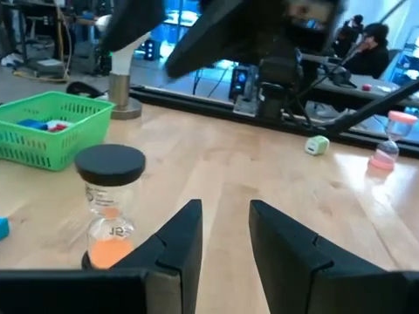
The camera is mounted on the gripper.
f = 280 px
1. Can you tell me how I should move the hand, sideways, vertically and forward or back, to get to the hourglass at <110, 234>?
2.8 inches to the left, 2.3 inches down and 2.7 inches forward.
